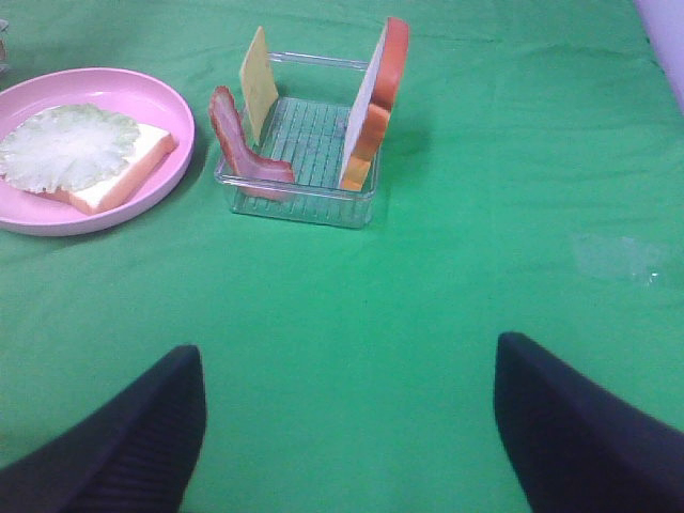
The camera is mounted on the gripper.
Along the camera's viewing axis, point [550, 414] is 3.7 inches out.
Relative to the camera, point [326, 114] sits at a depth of 22.2 inches.
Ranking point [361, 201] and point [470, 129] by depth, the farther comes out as point [470, 129].
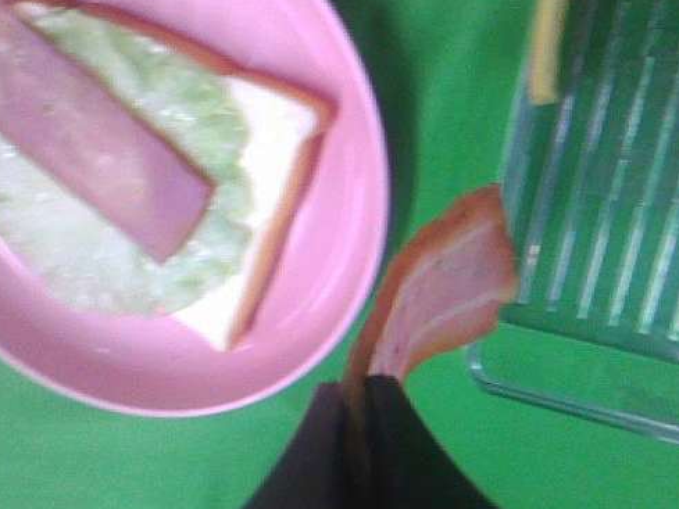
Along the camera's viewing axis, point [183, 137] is 9.8 inches out.
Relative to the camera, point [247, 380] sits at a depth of 11.0 inches.
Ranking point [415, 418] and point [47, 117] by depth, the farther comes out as point [47, 117].
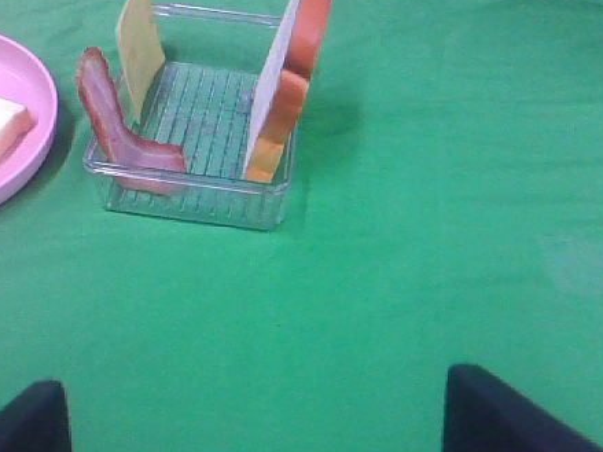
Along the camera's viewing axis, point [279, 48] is 17.6 inches out.
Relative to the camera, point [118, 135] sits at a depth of 17.9 inches.
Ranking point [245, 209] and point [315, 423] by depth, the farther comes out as point [245, 209].
